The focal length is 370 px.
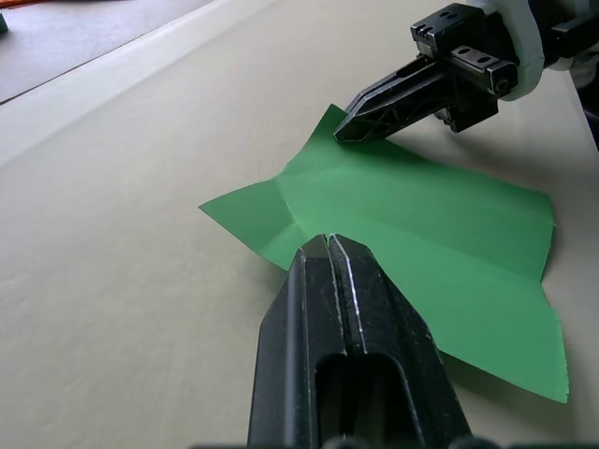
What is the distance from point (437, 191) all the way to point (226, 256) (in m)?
0.12

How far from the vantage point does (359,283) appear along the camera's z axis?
0.07 meters

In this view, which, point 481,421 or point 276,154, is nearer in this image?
point 481,421

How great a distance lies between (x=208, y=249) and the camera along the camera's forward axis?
16.3 centimetres

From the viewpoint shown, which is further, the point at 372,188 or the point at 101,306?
the point at 372,188

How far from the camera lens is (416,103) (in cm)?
20.5

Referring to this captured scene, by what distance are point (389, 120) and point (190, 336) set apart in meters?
0.15

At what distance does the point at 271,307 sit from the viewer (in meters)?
0.07

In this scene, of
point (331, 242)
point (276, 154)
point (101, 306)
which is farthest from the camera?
point (276, 154)

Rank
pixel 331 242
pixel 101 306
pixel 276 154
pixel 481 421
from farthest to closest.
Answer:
pixel 276 154 > pixel 101 306 > pixel 481 421 > pixel 331 242

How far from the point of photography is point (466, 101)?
210 mm

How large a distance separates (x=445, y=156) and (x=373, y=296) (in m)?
0.19

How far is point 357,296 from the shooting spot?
0.213 feet

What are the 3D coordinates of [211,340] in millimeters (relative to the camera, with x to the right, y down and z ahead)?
(-32, 43, 135)

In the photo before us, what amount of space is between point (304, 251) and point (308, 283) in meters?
0.01

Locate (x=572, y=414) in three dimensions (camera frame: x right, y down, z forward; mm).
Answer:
(91, 64, 121)

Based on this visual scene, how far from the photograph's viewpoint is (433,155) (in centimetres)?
22.9

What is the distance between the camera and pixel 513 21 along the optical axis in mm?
179

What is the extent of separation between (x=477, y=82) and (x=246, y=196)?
127 millimetres

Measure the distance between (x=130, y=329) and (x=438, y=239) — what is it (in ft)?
0.44

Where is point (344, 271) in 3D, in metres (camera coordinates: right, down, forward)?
(0.009, 0.009, 0.071)

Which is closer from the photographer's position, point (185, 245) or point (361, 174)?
point (185, 245)

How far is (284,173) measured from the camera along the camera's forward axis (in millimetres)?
201
